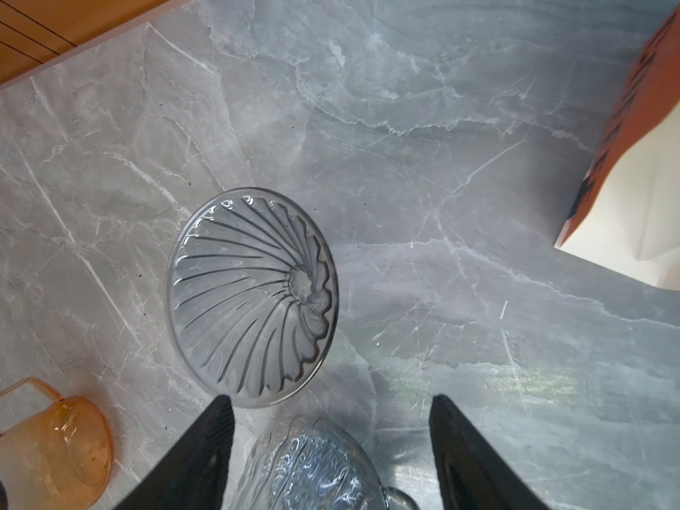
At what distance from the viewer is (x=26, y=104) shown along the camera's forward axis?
1.200ft

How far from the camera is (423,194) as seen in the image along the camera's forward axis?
0.207 metres

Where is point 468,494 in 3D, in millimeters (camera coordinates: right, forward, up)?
(33, 75, -57)

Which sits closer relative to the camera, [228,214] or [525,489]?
[525,489]

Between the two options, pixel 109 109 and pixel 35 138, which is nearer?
pixel 109 109

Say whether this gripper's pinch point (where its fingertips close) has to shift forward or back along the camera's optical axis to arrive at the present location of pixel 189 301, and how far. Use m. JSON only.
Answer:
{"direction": "forward", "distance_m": 0.081}

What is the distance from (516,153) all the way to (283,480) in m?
0.249

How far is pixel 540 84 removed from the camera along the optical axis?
0.185m

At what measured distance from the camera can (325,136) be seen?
23.2 cm

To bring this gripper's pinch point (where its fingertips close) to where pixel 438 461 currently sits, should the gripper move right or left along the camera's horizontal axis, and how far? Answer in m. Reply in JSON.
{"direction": "right", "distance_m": 0.033}

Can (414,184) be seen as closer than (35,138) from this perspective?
Yes

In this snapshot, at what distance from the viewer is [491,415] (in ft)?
0.629

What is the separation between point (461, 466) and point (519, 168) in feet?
0.577

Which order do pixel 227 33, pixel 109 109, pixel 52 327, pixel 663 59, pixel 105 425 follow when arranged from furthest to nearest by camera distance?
pixel 52 327, pixel 109 109, pixel 105 425, pixel 227 33, pixel 663 59

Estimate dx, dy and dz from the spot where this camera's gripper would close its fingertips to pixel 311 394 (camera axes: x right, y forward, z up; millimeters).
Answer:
(-20, 137, -57)

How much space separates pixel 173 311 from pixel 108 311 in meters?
0.205

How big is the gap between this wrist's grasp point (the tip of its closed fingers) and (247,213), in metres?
0.114

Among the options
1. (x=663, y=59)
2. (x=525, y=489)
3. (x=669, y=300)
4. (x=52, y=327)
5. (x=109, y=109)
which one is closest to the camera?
(x=525, y=489)

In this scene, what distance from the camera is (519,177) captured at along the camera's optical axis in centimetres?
18.8

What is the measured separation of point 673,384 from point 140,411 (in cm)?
41.5

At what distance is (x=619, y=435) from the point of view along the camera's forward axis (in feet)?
0.561

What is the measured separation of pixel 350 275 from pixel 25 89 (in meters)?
0.500

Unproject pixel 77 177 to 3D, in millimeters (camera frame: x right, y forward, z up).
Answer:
(-308, 329, 86)

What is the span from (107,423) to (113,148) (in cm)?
27.5

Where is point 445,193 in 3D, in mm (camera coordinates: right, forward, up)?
(74, 202, 41)

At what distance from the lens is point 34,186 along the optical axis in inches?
13.96

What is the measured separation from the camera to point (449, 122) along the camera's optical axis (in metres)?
0.202
